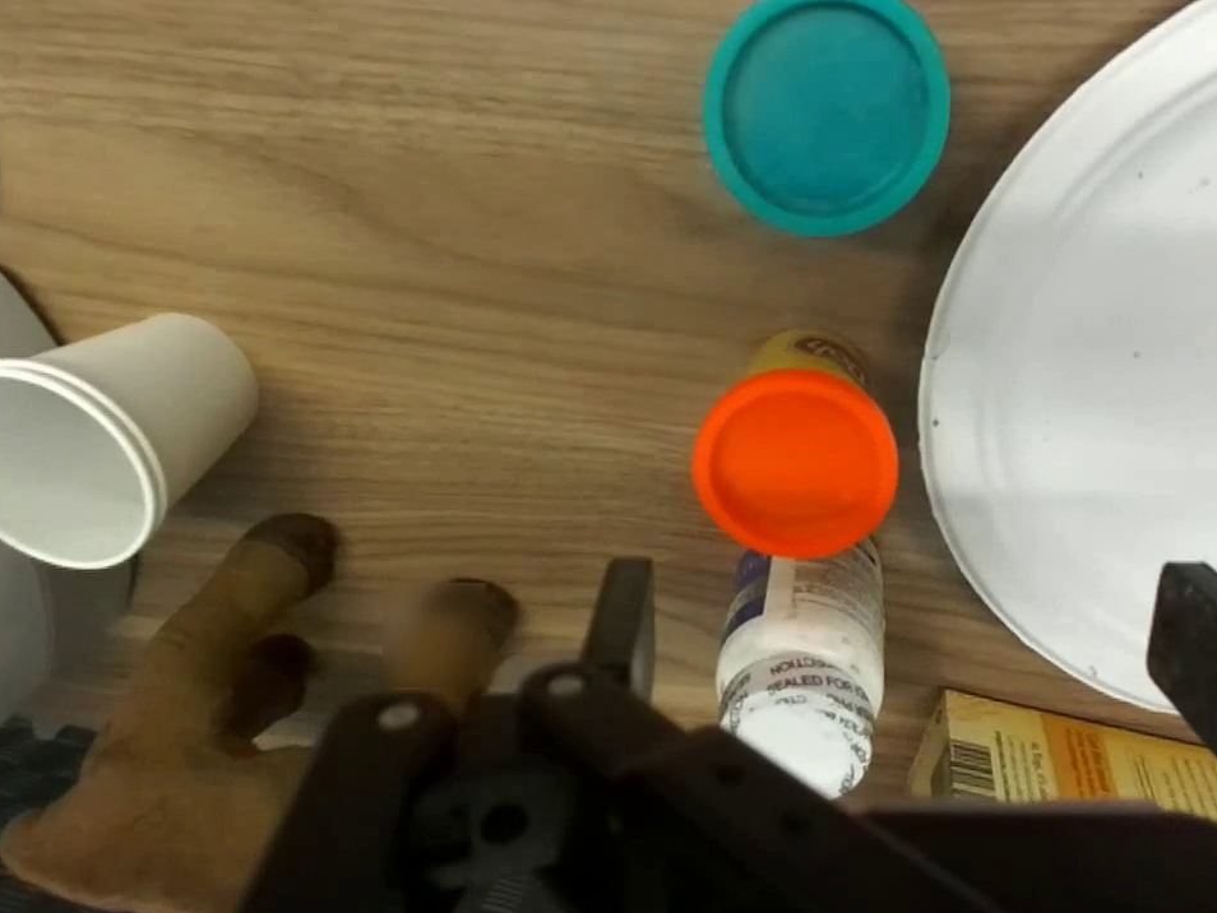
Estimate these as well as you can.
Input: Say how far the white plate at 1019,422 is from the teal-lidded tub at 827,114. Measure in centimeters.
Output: It's about 11.4 centimetres.
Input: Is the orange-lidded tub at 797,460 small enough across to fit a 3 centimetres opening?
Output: no
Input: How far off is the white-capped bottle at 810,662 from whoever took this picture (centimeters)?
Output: Looks like 23.3 centimetres.
